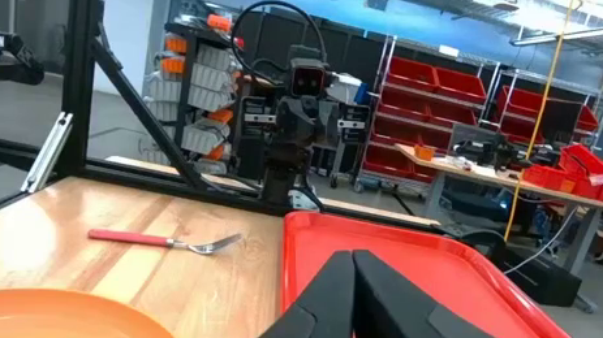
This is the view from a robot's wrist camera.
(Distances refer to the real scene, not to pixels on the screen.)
### Quick check: how far is the spot at [548, 43] from the spot at [369, 277]?
240.2 inches.

### Please tell me the depth of the spot at [24, 164] as seen from the camera.
29.8 inches.

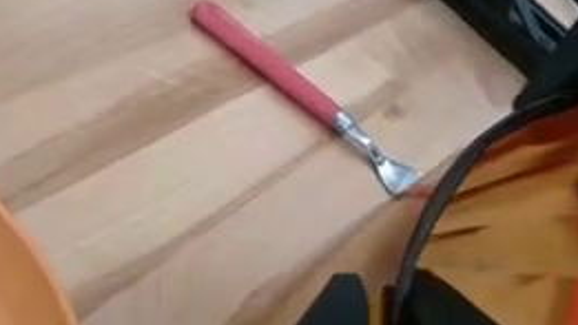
### Quick check: how far is the spot at [572, 63] from the spot at [357, 109]?
10.9 inches.

### Please tell me the depth of the spot at [29, 204] as seen from the camera.
10.4 inches.

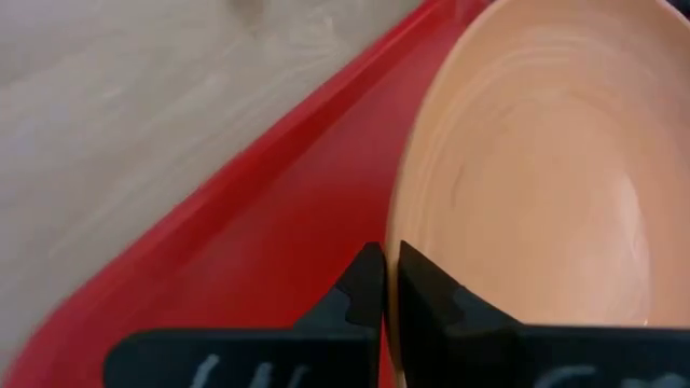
### Quick check: how far is the spot at [637, 275] from the spot at [354, 52]?
8.2 inches.

### Please tell me the depth of the spot at [673, 130] as seen from the camera.
6.6 inches.

